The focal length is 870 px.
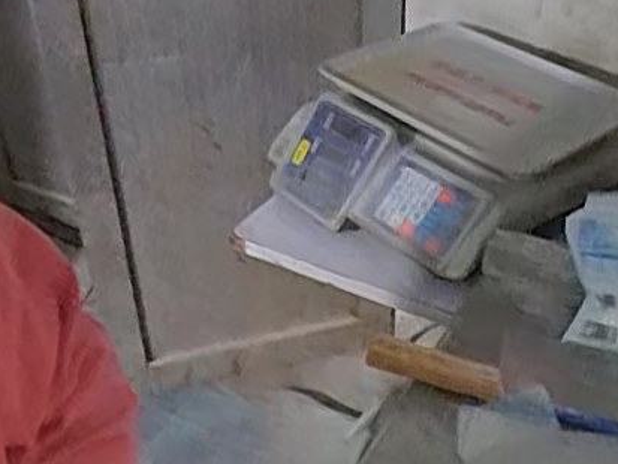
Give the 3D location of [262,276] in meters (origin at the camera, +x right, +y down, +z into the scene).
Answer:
(-0.086, 0.083, 1.630)

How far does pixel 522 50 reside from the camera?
108.2cm

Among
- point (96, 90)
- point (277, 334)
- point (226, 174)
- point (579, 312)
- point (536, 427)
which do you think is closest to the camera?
point (536, 427)

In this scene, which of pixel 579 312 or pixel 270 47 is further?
pixel 270 47

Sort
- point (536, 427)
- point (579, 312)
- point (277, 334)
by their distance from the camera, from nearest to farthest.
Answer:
point (536, 427)
point (579, 312)
point (277, 334)

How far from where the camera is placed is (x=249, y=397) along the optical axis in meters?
1.801

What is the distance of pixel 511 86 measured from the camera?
3.461 feet

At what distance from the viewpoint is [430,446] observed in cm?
67.3

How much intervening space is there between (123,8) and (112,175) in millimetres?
310

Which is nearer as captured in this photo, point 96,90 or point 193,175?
point 96,90

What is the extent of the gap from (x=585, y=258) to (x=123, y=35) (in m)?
0.754

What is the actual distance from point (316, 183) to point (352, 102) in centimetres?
10.3

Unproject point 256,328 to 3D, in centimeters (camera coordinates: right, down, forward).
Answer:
(-9.9, 18.4, 165.2)

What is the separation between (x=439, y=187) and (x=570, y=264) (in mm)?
160

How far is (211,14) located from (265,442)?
0.836 metres

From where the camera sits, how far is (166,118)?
1.397 m

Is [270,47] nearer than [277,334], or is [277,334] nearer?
[270,47]

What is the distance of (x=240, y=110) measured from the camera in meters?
1.388

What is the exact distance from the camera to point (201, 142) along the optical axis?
4.692 feet

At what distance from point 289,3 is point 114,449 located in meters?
1.032

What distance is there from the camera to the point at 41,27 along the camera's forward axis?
1.328 m

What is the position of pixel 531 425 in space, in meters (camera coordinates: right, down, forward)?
(0.177, 0.154, 0.676)

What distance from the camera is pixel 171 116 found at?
139.3 centimetres
